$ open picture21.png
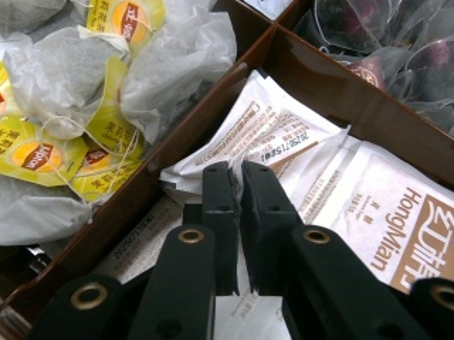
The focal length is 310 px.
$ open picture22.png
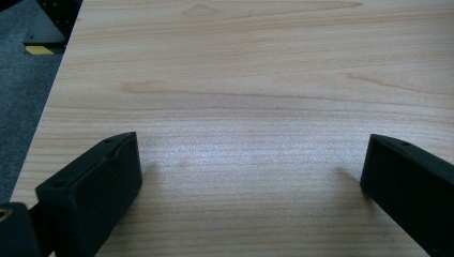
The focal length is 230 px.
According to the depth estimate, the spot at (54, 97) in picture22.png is 4.6 inches from the camera.
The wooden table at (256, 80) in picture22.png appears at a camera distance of 4.7 inches.
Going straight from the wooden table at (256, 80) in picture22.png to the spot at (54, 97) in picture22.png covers 4.0 inches.
